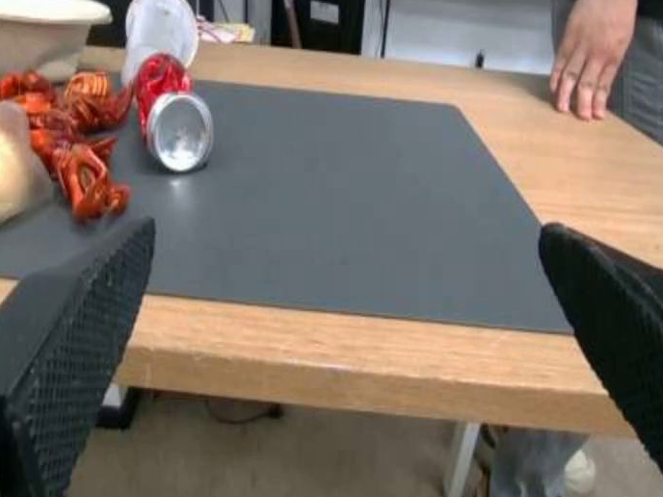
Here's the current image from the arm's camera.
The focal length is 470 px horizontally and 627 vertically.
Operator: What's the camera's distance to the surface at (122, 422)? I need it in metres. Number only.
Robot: 1.151
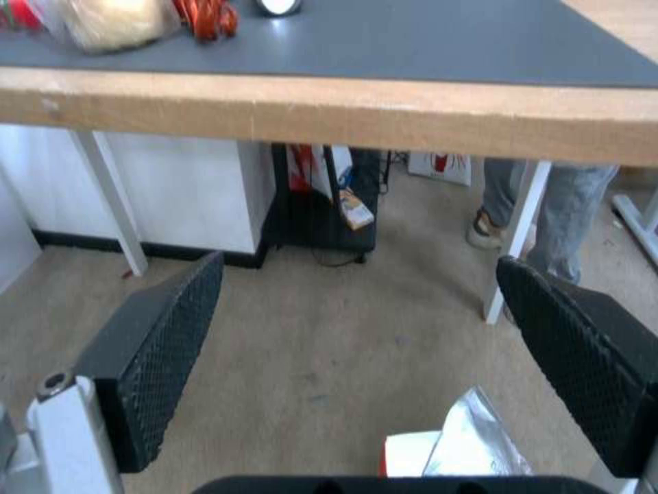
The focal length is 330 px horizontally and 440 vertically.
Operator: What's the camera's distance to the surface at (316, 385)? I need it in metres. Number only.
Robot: 0.941
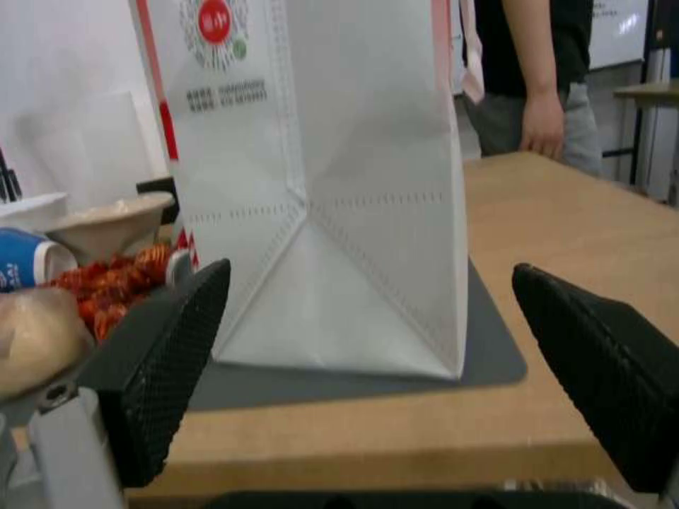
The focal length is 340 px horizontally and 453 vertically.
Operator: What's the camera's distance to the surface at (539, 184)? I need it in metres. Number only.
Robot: 0.544
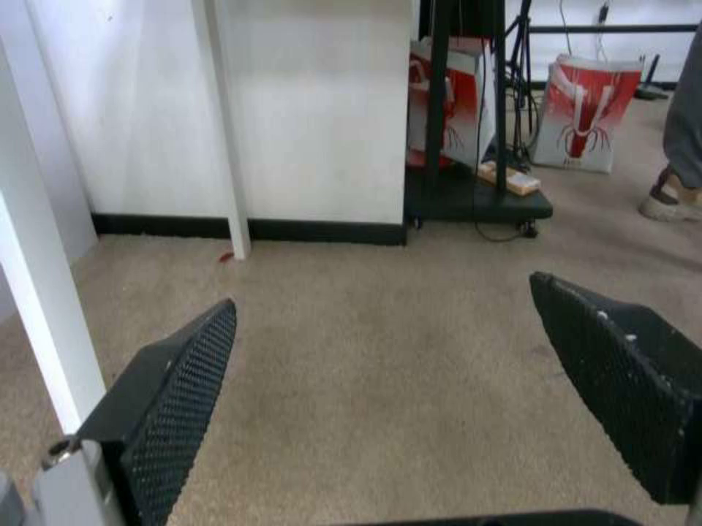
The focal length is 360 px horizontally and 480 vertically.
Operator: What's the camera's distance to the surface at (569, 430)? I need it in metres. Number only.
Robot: 0.564
